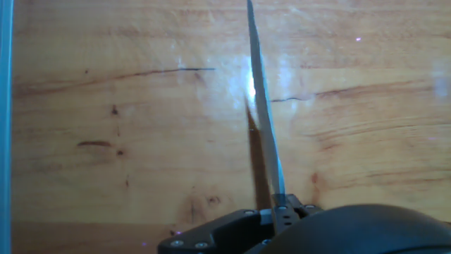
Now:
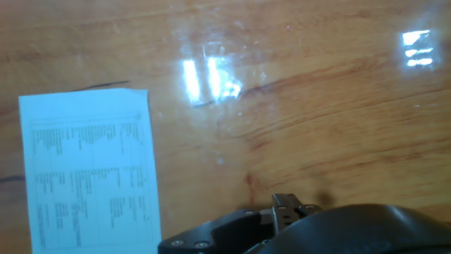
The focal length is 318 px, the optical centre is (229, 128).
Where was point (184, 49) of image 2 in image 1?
[270, 46]
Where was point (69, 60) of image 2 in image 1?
[164, 42]
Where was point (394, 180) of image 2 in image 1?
out of view
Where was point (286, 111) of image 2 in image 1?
[360, 118]
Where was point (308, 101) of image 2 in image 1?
[383, 111]
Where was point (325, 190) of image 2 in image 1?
[389, 200]
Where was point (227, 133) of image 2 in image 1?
[300, 130]
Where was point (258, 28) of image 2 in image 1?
[345, 35]
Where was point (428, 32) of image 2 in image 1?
out of view
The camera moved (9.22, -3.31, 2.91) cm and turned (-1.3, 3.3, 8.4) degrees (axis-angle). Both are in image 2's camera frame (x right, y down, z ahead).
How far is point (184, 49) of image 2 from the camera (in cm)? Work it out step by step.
Match in image 1: (270, 46)
Lens distortion: small
With the camera's turn undone = (270, 46) rotated by (1.3, -3.3, -8.4) degrees = (239, 35)
Shift in x = 239 - 184 = 55 px
Pixels from centre = 239 - 229 = 10 px
Depth = (focal length * move right - pixels from centre * move ahead) / shift = (318 * 9.22 - 10 * 2.91) / 55 = (2931.96 - 29.1) / 55 = 2902.86 / 55 = 52.8 cm
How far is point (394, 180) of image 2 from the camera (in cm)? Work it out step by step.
Match in image 1: out of view, so can't triangulate
Estimated depth ≈ 53.3 cm
